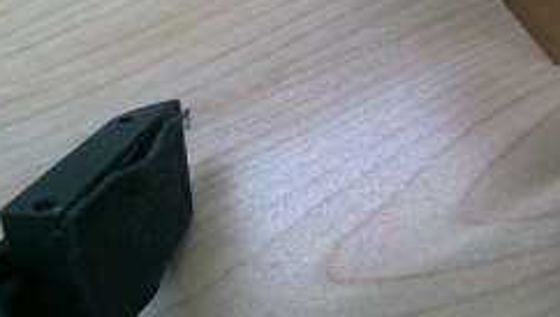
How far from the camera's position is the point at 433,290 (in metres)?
0.092

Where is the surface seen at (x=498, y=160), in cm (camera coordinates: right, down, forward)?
(4.5, 0.1, 9.9)

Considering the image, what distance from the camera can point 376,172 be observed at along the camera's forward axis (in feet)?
0.335

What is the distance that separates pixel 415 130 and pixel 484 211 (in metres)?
0.022

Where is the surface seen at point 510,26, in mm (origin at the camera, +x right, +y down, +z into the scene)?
(54, -31, 110)

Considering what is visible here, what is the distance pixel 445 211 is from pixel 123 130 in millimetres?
60

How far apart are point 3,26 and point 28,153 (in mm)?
36

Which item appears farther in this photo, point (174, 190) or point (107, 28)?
point (107, 28)

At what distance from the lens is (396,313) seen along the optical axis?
0.302 ft

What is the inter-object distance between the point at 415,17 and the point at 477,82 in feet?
0.073

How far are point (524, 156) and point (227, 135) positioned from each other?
63 mm

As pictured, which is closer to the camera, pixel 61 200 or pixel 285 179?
pixel 61 200

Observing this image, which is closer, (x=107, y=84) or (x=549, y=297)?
(x=549, y=297)

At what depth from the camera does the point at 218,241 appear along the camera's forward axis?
4.01 inches

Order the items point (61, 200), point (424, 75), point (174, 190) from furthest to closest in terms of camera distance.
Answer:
point (424, 75)
point (174, 190)
point (61, 200)

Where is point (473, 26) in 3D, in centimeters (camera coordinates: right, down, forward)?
(4.5, -3.1, 11.1)

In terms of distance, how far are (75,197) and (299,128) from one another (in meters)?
0.052

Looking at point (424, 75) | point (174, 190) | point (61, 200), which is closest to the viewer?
point (61, 200)

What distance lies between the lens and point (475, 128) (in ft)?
0.336

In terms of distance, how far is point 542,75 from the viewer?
0.104 meters

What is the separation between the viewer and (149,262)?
8.1 centimetres

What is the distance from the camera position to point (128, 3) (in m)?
0.127

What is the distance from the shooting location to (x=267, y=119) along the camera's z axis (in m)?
0.110
